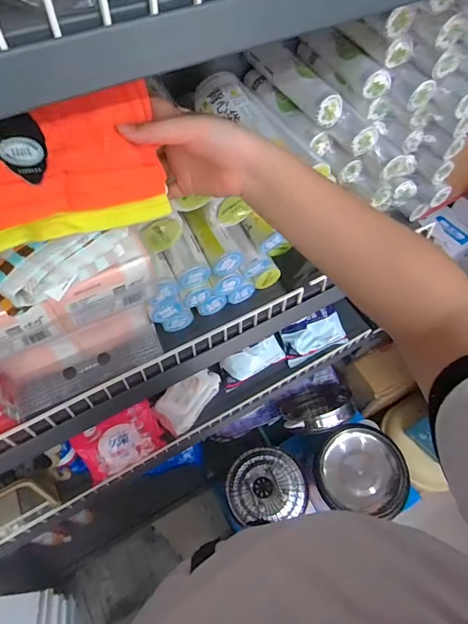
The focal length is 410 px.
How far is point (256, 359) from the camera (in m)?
0.96
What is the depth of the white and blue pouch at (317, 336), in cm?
102.1
